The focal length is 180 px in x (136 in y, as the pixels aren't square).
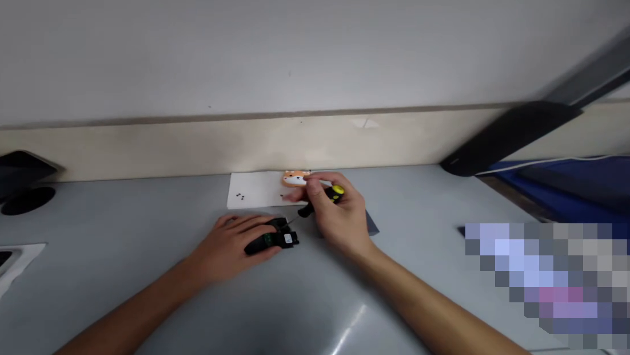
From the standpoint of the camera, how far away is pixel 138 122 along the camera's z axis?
0.240 metres

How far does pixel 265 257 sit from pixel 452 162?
1.637ft

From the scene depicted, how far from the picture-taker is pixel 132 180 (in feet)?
1.037

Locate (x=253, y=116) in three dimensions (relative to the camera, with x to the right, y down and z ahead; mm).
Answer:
(-104, -139, 287)

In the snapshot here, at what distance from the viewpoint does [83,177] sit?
28.1cm

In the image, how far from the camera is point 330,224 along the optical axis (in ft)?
0.740

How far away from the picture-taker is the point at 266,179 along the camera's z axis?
400mm

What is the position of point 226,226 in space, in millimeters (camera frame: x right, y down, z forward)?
(-142, 107, 266)

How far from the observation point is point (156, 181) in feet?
1.081

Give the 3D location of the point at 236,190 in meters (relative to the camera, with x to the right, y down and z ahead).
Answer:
(-0.172, 0.038, 0.364)

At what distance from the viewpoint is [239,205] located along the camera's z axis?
13.35 inches

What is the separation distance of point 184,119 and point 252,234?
0.276 m

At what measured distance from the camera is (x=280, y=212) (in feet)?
1.153

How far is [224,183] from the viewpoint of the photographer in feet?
1.226
